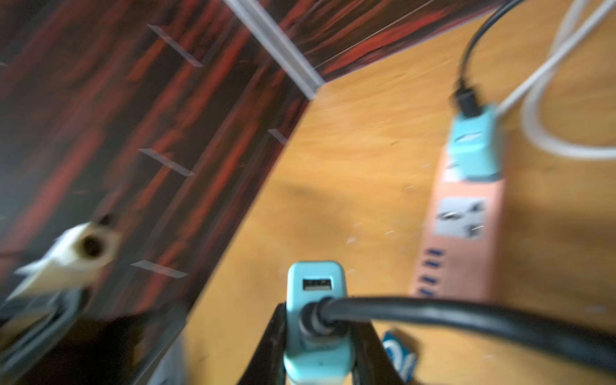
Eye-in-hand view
### Taking depth into account, what's the distance between pixel (236, 25) and the orange power strip seen at (463, 233)?
671 millimeters

### Taking depth into account, what's the distance between pixel (410, 370) and the teal charger seen at (317, 365)?
161 millimeters

### Taking depth into account, what's the distance between pixel (329, 120) and pixel (127, 166)?
468 millimeters

### Taking depth into account, what's the distance between pixel (538, 122) and pixel (477, 358)?
195 millimeters

### Check which of the orange power strip seen at (463, 233) and the teal charger seen at (317, 365) is farther from the camera.
The orange power strip

### Checking: how far is pixel (127, 166) from my camera right now?
484 millimeters

### Does the camera see pixel (538, 122) at a greater distance than pixel (477, 358)?
Yes

